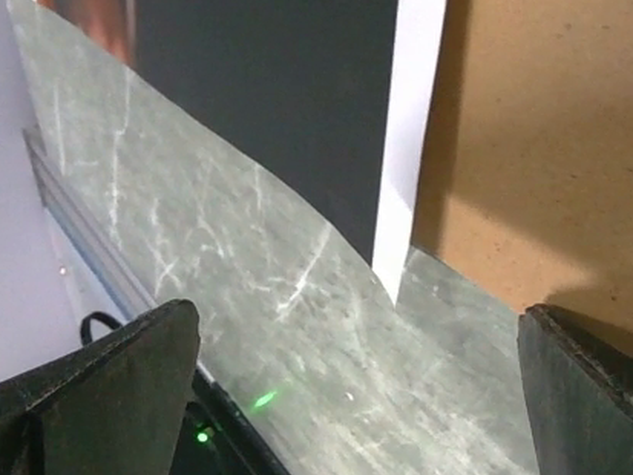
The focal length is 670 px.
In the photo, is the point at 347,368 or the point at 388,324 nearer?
the point at 388,324

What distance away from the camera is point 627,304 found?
0.131 meters

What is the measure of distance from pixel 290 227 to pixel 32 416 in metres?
0.162

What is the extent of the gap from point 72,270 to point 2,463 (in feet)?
1.812

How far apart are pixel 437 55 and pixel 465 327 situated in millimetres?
75

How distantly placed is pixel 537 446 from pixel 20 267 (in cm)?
58.1

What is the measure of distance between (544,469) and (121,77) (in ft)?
0.893

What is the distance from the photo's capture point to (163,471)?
5.11 inches

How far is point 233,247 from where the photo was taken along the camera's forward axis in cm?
29.7

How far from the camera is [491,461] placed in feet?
0.646

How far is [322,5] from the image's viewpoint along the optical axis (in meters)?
0.169

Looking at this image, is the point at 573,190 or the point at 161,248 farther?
the point at 161,248

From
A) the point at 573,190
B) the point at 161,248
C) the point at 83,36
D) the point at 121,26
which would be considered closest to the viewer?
the point at 573,190

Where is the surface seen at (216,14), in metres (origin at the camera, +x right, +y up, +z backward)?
(-0.032, 0.072, -0.217)

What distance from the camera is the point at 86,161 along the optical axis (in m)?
0.444

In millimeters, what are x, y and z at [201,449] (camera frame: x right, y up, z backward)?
(-66, -123, -396)

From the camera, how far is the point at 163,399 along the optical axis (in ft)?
0.421

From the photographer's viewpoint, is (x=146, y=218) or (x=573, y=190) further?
(x=146, y=218)

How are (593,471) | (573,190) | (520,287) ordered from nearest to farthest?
(593,471) → (573,190) → (520,287)

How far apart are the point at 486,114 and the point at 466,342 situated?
69 millimetres

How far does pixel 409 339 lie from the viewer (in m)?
0.207

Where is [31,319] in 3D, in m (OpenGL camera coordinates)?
(-0.273, -0.079, -0.671)

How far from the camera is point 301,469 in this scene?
34.4 cm
